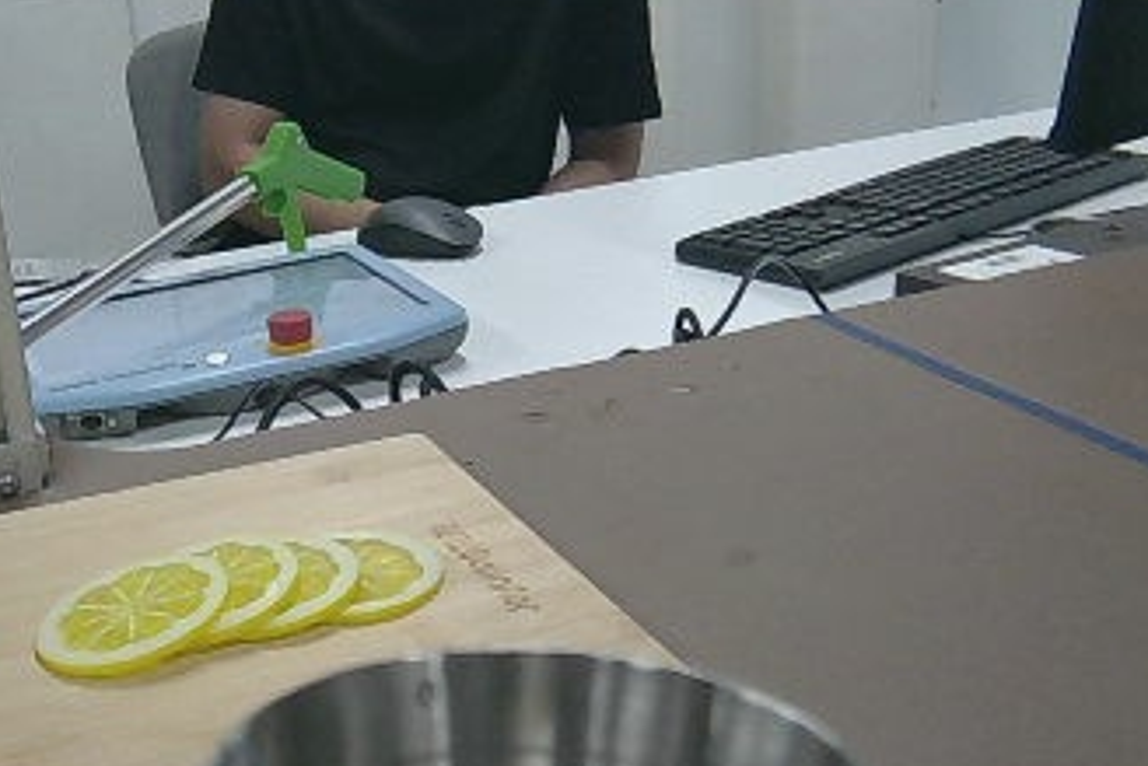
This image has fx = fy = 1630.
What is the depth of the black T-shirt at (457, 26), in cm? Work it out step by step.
Actual size ~ 47.3 cm
Edges: (212, 21), (650, 31)
Size in pixels = sqrt((650 - 212)**2 + (31 - 21)**2) = 438 px
Distance from the camera = focal length * actual size / size in pixels = 1630 * 47.3 / 438 = 176.0 cm
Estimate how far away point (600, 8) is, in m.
1.754
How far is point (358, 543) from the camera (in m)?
0.526
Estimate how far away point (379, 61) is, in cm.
172.2
